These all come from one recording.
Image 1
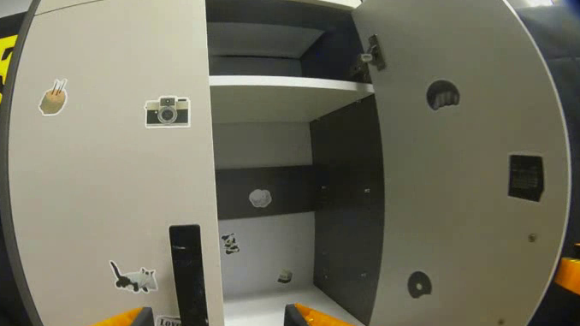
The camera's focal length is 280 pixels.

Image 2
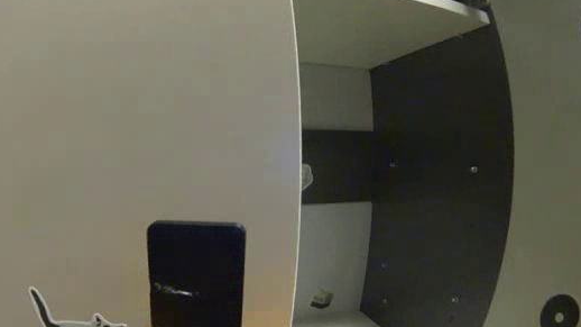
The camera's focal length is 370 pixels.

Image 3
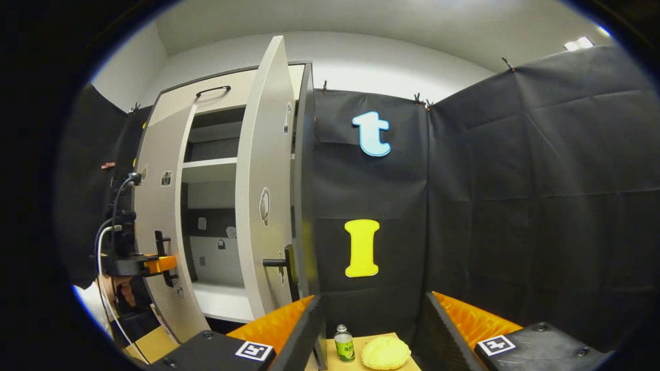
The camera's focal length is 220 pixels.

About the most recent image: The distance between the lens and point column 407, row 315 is 33.0 inches.
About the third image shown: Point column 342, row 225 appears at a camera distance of 34.8 inches.
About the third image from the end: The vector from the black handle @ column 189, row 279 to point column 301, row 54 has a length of 23.3 inches.
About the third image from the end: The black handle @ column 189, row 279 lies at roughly 9.1 inches from the camera.
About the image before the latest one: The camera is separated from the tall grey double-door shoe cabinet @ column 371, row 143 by 20.9 inches.
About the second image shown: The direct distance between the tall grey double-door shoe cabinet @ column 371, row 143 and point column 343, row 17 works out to 9.4 inches.
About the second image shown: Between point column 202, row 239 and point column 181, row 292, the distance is 0.8 inches.
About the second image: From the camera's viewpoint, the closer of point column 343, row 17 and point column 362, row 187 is point column 343, row 17.
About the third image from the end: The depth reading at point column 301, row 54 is 24.4 inches.
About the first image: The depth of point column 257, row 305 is 20.8 inches.
